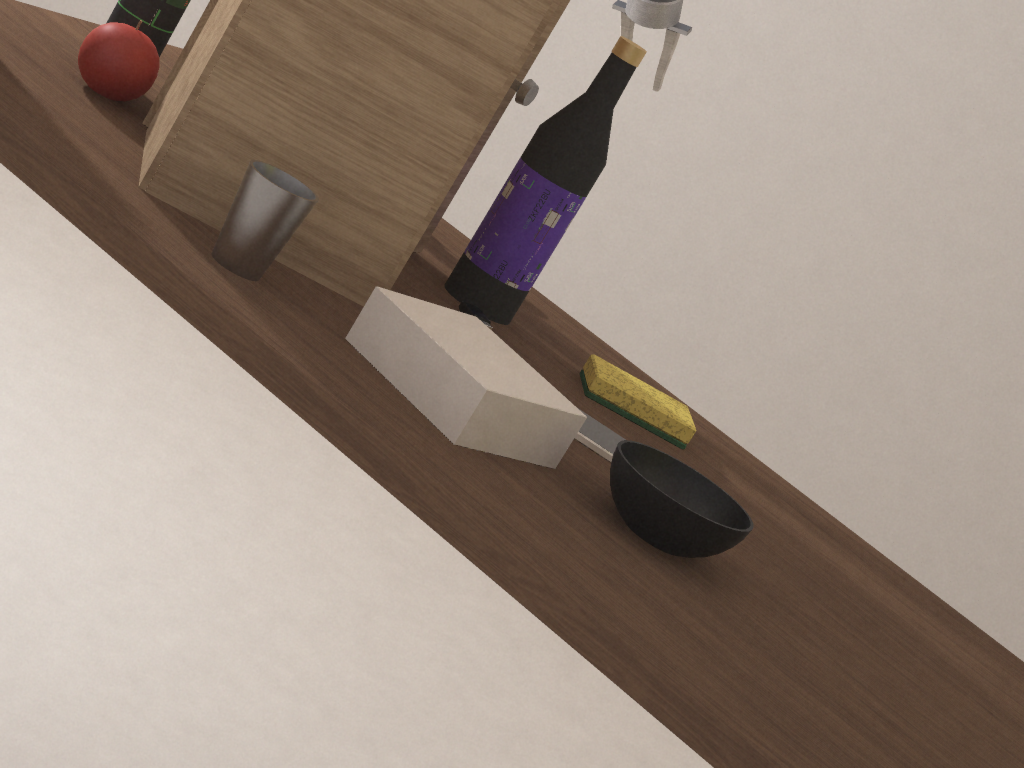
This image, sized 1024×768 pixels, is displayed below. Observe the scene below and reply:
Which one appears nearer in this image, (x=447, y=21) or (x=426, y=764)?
(x=447, y=21)

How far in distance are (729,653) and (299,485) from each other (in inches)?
104.91

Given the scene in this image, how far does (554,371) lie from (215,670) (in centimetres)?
136.3

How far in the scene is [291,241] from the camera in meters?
2.165

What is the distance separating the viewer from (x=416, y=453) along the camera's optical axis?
1.888 meters

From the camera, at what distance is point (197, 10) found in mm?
5538

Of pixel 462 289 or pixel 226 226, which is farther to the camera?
pixel 462 289

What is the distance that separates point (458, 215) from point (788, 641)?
3.486 meters

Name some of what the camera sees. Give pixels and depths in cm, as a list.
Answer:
- sponge (637,401): 234.6 cm
- bottle (542,195): 237.1 cm

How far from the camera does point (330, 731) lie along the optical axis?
359.7 centimetres

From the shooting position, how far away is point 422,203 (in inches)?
85.28

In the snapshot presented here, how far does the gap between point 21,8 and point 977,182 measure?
2.953 metres

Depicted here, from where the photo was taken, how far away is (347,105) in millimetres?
2129

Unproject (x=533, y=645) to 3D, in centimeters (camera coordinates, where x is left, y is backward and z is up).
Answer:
(-3.9, -439.6, -47.0)

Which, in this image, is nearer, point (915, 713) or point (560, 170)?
point (915, 713)

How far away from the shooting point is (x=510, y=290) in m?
2.401

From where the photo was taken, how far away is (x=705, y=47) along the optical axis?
5207 millimetres

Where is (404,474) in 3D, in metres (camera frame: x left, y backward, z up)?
(0.082, -1.861, -0.069)
